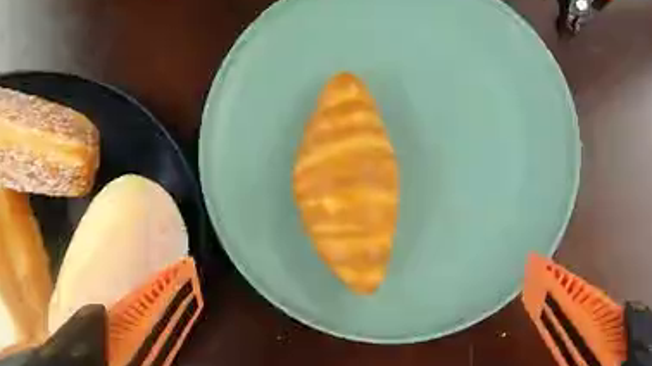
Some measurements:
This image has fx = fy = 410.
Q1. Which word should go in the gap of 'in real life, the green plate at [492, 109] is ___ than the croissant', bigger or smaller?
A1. bigger

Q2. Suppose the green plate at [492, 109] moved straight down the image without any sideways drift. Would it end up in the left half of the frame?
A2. no

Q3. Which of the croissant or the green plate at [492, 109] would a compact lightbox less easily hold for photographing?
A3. the green plate

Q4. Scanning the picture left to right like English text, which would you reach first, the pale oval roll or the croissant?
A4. the pale oval roll

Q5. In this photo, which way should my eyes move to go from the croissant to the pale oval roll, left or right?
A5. left

